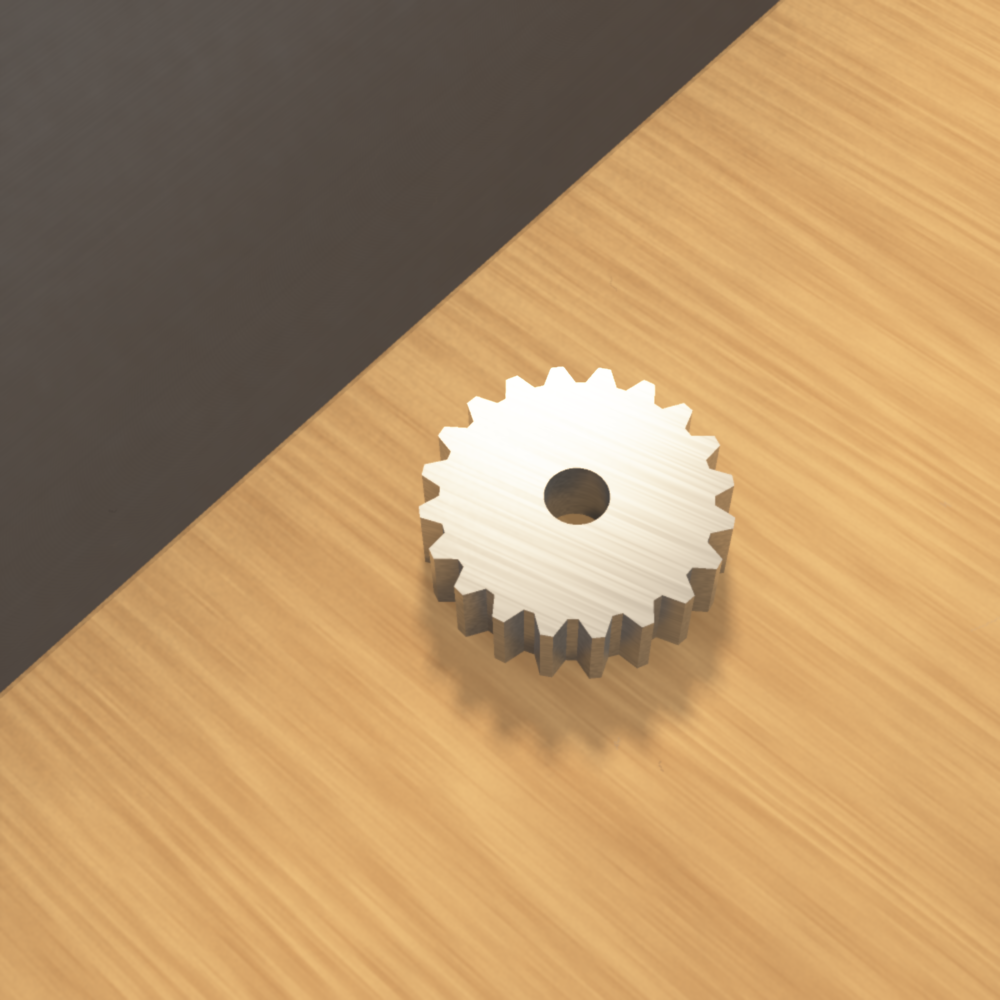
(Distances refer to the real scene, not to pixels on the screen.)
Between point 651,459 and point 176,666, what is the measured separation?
0.091 metres

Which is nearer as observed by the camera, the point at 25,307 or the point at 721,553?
the point at 721,553

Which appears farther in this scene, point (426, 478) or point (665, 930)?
point (426, 478)

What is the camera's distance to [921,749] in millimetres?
278

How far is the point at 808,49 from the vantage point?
36.2 cm

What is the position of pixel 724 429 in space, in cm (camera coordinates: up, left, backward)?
(1.3, -4.3, -31.2)

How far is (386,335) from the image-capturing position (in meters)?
0.659

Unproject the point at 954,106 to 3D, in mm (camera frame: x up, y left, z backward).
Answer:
(84, -97, -353)

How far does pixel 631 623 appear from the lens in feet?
0.901

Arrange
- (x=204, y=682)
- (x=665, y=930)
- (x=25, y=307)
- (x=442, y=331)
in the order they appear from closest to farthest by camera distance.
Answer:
(x=665, y=930)
(x=204, y=682)
(x=442, y=331)
(x=25, y=307)

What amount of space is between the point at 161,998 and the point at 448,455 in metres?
0.103

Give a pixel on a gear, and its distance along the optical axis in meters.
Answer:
(555, 563), 0.279 meters

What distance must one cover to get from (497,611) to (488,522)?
17 mm

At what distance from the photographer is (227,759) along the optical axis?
0.915 ft

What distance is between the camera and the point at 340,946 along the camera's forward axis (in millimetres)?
262

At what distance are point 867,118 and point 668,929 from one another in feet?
0.597

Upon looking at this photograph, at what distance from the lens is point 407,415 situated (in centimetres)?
31.4

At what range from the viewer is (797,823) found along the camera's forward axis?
27.2cm
